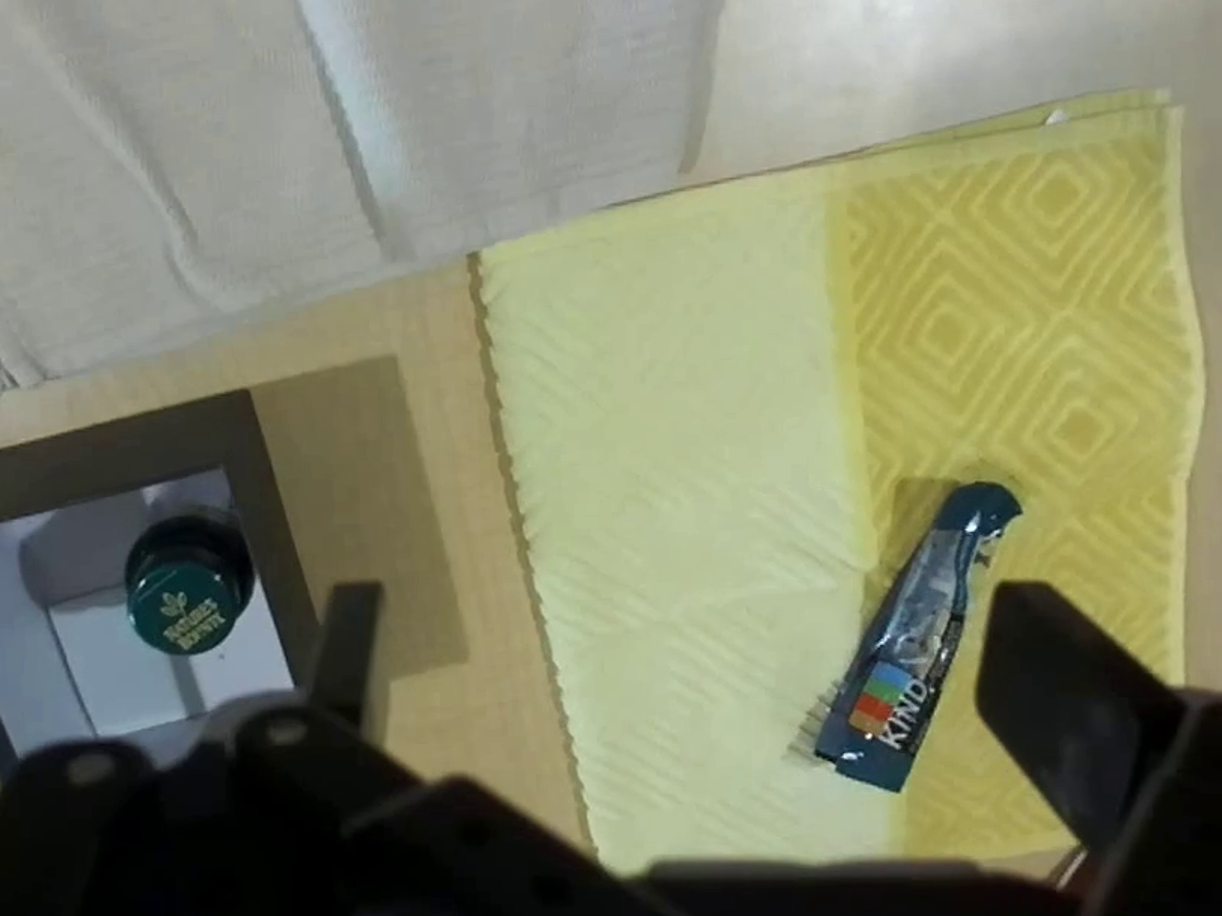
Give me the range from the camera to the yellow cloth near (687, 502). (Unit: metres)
about 0.530 metres
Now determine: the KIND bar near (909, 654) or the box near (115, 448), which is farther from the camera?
the KIND bar
